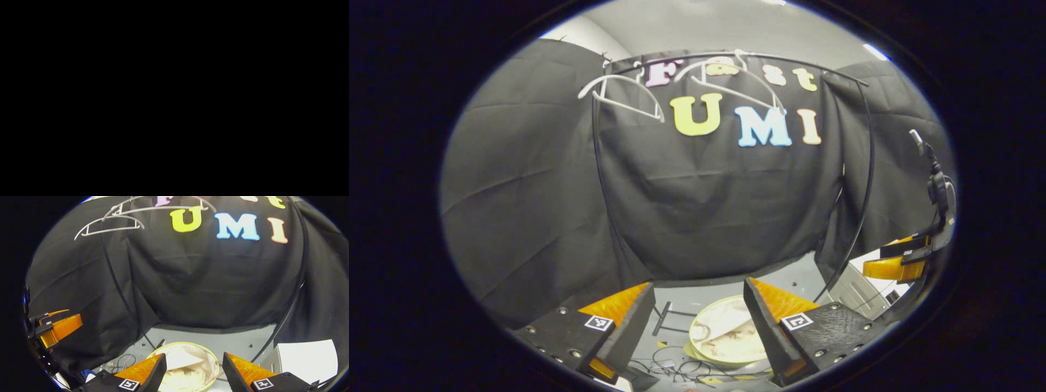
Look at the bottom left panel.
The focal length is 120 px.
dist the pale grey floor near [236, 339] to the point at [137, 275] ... 120.5cm
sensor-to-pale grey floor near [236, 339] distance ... 89.6cm
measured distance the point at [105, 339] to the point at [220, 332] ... 123.2cm
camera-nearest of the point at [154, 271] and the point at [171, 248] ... The point at [171, 248]
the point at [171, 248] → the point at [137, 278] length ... 47.4cm
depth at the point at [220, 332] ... 102.9cm
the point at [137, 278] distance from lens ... 113.4cm
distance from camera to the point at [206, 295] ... 100.4cm
